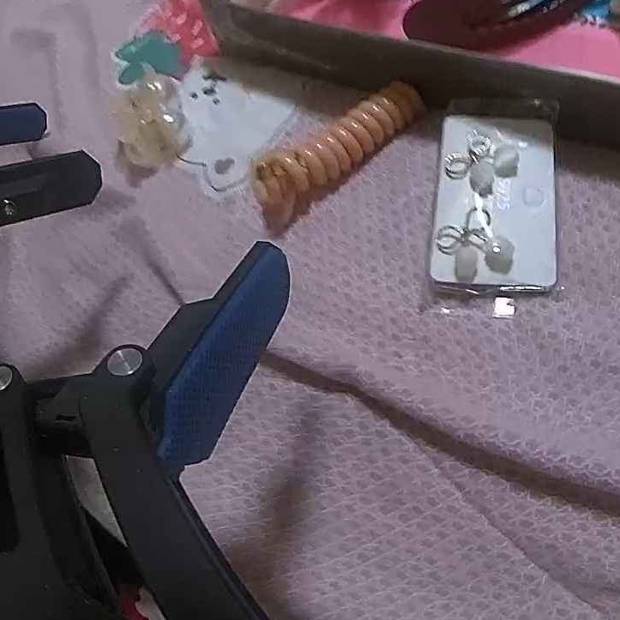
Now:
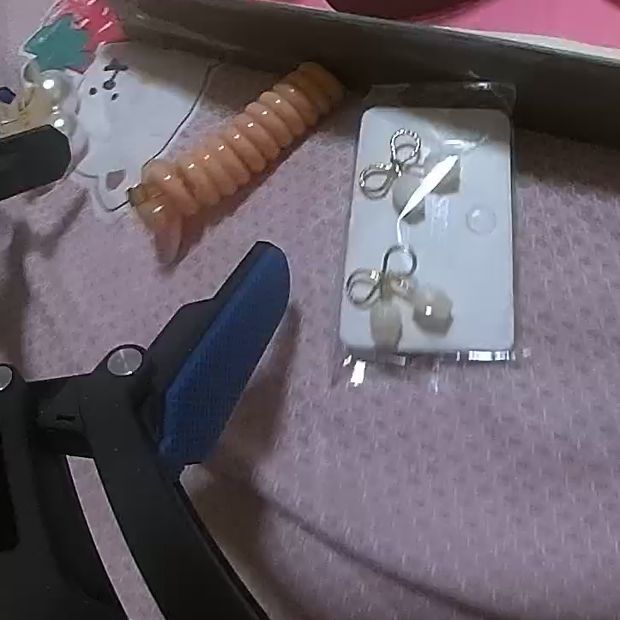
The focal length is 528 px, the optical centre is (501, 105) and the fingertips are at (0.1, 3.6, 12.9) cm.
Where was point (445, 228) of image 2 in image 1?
[506, 201]
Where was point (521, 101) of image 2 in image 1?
[561, 114]
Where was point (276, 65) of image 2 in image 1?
[363, 82]
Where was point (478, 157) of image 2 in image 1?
[531, 152]
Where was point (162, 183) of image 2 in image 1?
[284, 164]
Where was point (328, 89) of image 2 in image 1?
[413, 102]
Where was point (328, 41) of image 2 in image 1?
[411, 65]
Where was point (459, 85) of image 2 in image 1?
[516, 101]
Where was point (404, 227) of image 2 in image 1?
[479, 198]
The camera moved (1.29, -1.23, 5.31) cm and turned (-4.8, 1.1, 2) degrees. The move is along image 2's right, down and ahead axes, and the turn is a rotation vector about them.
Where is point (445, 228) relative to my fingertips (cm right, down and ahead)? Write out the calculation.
In image 1: (506, 201)
Lens distortion: small
Without the rotation = (506, 201) rotated by (4.8, -1.1, -2) degrees = (498, 156)
Disparity in y = 156 − 228 = -72 px
Pixels from centre = 156 − 105 = 51 px
Depth = (focal length × move down − pixels from centre × move ahead) ÷ disparity = (528 × (-1.23) − 51 × 5.31) ÷ (-72) = (-649.44 − 270.81) ÷ (-72) = -920.25 ÷ (-72) = 12.8 cm
Right of the camera = (x − centre x) × depth ÷ focal length = (445 − 501) × 12.8 ÷ 528 = -1.4 cm
Down from the camera = (y − centre y) × depth ÷ focal length = (228 − 105) × 12.8 ÷ 528 = 3.0 cm
Offset = (right, down, depth) − fingertips = (-1.4, 3.0, 12.8) − (0.1, 3.6, 12.9) = (-1.5, -0.6, -0.1) cm
Is that point where the fingertips would close? yes
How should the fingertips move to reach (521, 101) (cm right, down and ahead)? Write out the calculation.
In image 1: (561, 114)
Lens distortion: small
Without the rotation = (561, 114) rotated by (4.8, -1.1, -2) degrees = (550, 68)
Disparity in y = 68 − 101 = -33 px
Pixels from centre = 68 − 105 = -37 px
Depth = (focal length × move down − pixels from centre × move ahead) ÷ disparity = (528 × (-1.23) − (-37) × 5.31) ÷ (-33) = (-649.44 − (-196.47)) ÷ (-33) = -452.97 ÷ (-33) = 13.7 cm
Right of the camera = (x − centre x) × depth ÷ focal length = (521 − 501) × 13.7 ÷ 528 = 0.5 cm
Down from the camera = (y − centre y) × depth ÷ focal length = (101 − 105) × 13.7 ÷ 528 = -0.1 cm
Offset = (right, down, depth) − fingertips = (0.5, -0.1, 13.7) − (0.1, 3.6, 12.9) = (0.4, -3.7, 0.8) cm
Is that point where the fingertips would close? no
